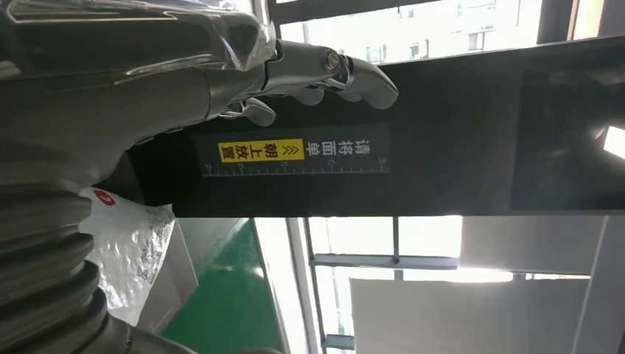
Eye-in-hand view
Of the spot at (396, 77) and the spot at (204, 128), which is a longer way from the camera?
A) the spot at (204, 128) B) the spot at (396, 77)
A
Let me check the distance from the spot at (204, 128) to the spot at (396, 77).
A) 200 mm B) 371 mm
A
